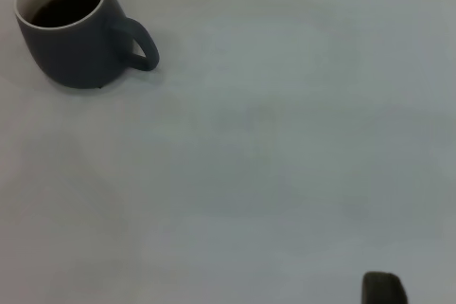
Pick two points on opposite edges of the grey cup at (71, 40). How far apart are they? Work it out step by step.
Actual size ≈ 10.1 cm
Edge pixels: (40, 67), (118, 1)
Size in the image = √((118 - 40)² + (67 - 1)²) = 102 px
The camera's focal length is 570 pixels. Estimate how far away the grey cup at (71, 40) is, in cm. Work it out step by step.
Distance = focal length · actual size / size in the image = 570 · 10.1 / 102 = 56.4 cm
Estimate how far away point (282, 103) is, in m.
0.566
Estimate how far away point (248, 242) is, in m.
0.494
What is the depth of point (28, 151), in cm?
53.8
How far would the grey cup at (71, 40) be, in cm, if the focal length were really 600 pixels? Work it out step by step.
Distance = focal length · actual size / size in the image = 600 · 10.1 / 102 = 59.4 cm
